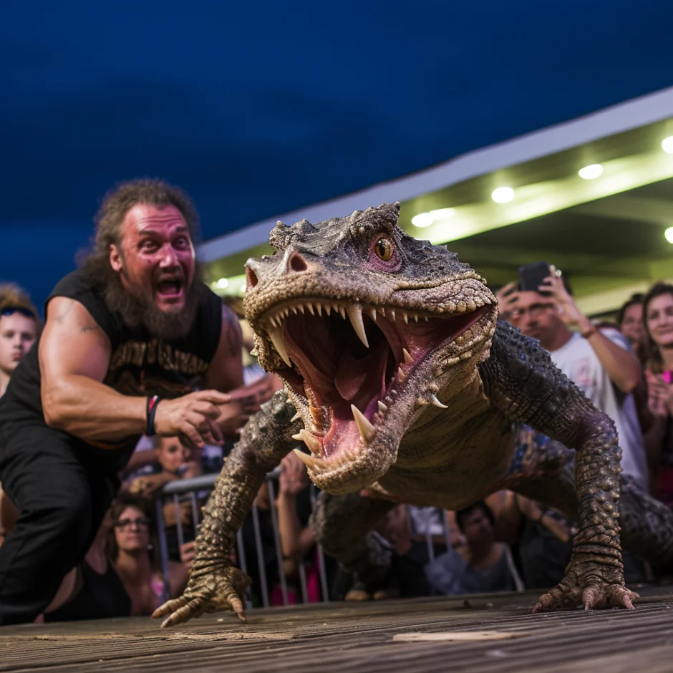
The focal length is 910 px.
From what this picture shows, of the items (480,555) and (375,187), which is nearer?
(480,555)

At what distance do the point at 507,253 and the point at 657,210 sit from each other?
67.7 inches

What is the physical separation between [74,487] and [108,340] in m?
0.78

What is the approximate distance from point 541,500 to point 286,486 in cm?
190

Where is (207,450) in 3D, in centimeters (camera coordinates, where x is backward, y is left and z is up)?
(-732, 104, -92)

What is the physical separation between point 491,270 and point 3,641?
7141 mm

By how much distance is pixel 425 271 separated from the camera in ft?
10.1

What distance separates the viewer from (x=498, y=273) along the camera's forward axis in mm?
9461

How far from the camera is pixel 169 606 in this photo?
11.5 ft

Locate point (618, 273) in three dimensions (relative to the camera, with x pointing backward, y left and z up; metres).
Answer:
(-9.05, -2.81, 0.63)

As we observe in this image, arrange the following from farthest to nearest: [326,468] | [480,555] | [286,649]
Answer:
1. [480,555]
2. [326,468]
3. [286,649]

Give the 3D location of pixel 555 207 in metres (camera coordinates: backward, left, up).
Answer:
(-8.34, -2.01, 1.18)

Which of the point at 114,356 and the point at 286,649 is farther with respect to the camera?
the point at 114,356

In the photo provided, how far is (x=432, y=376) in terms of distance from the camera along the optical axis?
3.04 meters

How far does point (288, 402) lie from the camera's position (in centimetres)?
368

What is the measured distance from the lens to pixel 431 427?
11.6 feet

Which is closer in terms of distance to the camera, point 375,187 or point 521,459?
point 521,459

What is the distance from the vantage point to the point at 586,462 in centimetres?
342

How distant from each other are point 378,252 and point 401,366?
382 mm

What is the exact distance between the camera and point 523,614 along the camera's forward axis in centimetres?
277

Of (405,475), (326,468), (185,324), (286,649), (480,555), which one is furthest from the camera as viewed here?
(480,555)

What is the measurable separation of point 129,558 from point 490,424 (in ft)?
10.9

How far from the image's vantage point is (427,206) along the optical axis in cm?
861
